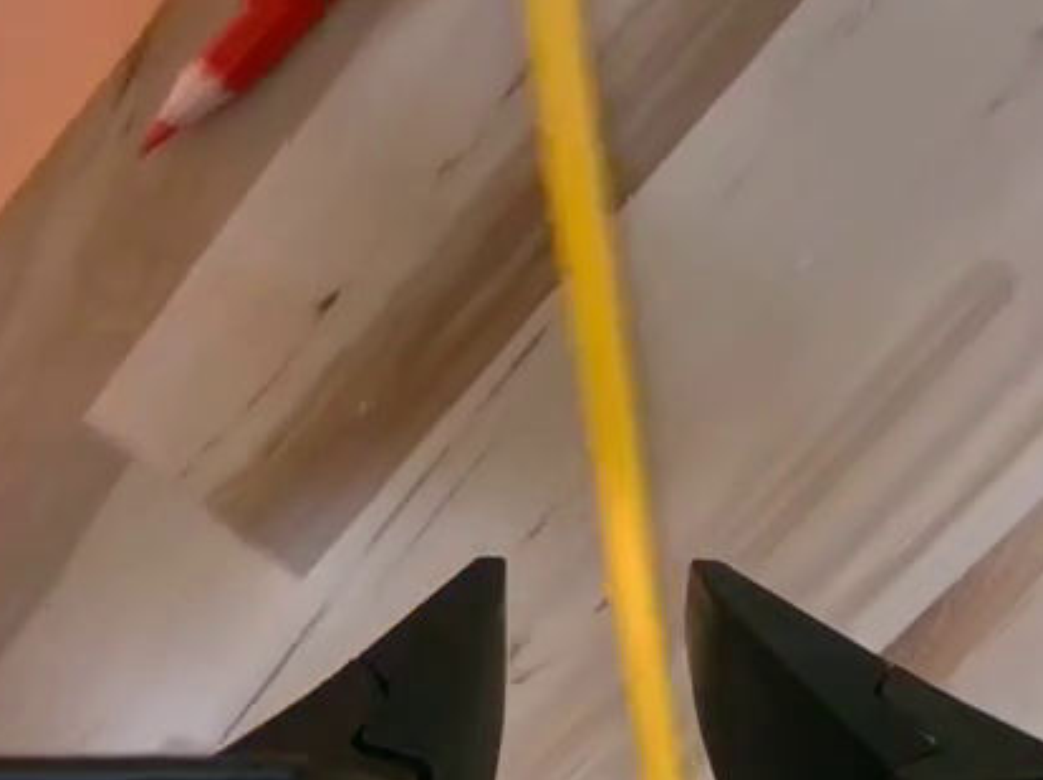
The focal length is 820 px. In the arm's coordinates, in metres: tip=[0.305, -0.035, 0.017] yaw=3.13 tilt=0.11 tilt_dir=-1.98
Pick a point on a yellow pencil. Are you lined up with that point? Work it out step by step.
Yellow pencil: at (592, 377)
Spot straight below the gripper: (589, 529)
Gap right in the picture ≈ 0.000 m
Gap up in the picture ≈ 0.026 m
Picture right, in the arm's axes = (cos(yaw), sin(yaw)) = (cos(3.13), sin(3.13)) = (-1.000, 0.012)
Picture up, in the arm's axes = (-sin(yaw), cos(yaw)) = (-0.012, -1.000)
Move = gap right · picture right + gap up · picture up = 0.000 · (-1.000, 0.012) + 0.026 · (-0.012, -1.000) = (0.000, -0.026) m
Goal = tip + move = (0.305, -0.035) + (0.000, -0.026) = (0.305, -0.061) m
Distance to move = √(0.000² + (-0.026)²) = 0.026 m
Lined up (within 0.02 m)? 0.026 ≥ 0.02, so no
